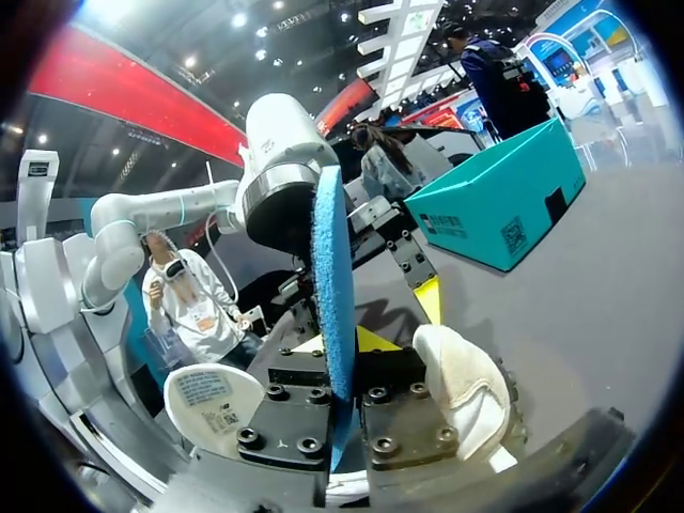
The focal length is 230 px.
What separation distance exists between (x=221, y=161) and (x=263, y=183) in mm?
6856

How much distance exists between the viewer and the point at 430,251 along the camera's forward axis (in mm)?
551

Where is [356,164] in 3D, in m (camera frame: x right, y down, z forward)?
(0.113, -0.987, 2.606)

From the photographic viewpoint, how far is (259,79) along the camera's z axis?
166.20 inches

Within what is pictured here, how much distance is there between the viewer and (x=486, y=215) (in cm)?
25.4

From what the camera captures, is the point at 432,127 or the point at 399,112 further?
the point at 399,112

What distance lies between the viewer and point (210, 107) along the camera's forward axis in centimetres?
408.8

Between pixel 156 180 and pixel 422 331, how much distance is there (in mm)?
6783

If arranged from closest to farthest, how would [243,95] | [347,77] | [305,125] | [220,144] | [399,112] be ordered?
[305,125] → [243,95] → [220,144] → [347,77] → [399,112]

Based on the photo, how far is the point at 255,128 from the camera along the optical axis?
0.243 meters

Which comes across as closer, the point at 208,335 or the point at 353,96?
the point at 208,335

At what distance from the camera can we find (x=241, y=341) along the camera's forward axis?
3.596 ft

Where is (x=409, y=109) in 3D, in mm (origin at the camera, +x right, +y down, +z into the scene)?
(1992, -4332, 6071)

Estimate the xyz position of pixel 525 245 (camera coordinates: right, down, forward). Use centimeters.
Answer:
(25.7, -0.1, 25.3)

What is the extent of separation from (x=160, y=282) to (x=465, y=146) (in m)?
3.286

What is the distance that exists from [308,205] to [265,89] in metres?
6.340

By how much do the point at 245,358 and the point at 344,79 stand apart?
7144 millimetres

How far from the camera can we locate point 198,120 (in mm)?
4066

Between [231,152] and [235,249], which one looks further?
[231,152]

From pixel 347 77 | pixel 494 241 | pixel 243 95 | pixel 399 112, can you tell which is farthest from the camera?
pixel 399 112

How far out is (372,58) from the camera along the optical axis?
16.214 feet

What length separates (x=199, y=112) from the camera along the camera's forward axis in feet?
12.930

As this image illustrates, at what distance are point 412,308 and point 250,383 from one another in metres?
0.303
